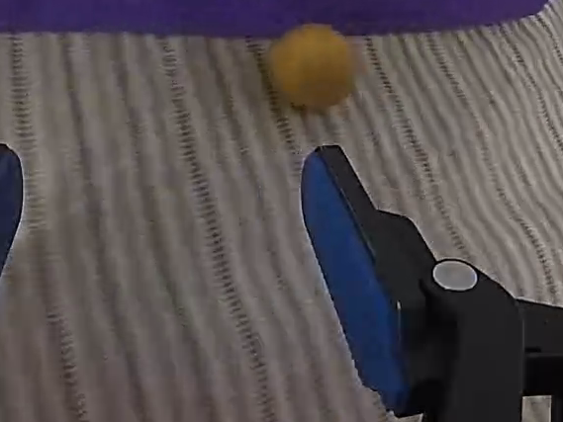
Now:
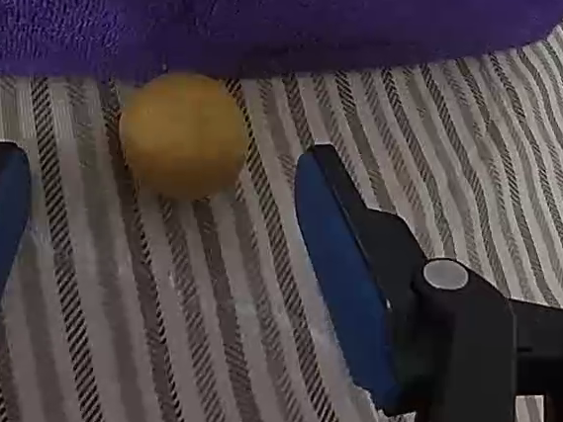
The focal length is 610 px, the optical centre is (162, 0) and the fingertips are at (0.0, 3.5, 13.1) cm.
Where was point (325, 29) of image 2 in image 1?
[384, 0]
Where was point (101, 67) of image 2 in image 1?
[247, 27]
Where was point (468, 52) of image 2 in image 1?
[482, 20]
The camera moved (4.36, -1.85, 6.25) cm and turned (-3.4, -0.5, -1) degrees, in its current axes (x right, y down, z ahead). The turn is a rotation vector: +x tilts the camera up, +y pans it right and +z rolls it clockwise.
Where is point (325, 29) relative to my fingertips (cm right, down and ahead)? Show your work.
Match in image 1: (384, 0)
Lens distortion: too large to triangulate
Depth by eye ≈ 14.2 cm
Right of the camera = (x - centre x) · depth / focal length = (325 - 162) · 14.2 / 610 = 3.8 cm
Down from the camera = (y - centre y) · depth / focal length = (29 - 0) · 14.2 / 610 = 0.7 cm
From the fingertips = (right, down, depth) - fingertips = (3.8, 0.7, 14.2) - (0.0, 3.5, 13.1) = (3.8, -2.8, 1.1) cm
Between the fingers? no
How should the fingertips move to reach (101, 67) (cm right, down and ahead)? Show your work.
Match in image 1: (247, 27)
Lens distortion: small
Corrected for the turn = (247, 27) rotated by (3.4, 0.5, 1) degrees = (252, -8)
Parallax in x = 252 - 101 = 151 px
Pixels from centre = 252 - 162 = 90 px
Depth = (focal length · move right - pixels from centre · move ahead) / parallax = (610 · 4.36 - 90 · 6.25) / 151 = (2659.6 - 562.5) / 151 = 2097.1 / 151 = 13.9 cm
Right of the camera = (x - centre x) · depth / focal length = (101 - 162) · 13.9 / 610 = -1.4 cm
Down from the camera = (y - centre y) · depth / focal length = (67 - 0) · 13.9 / 610 = 1.5 cm
From the fingertips = (right, down, depth) - fingertips = (-1.4, 1.5, 13.9) - (0.0, 3.5, 13.1) = (-1.4, -2.0, 0.8) cm
Between the fingers? maybe
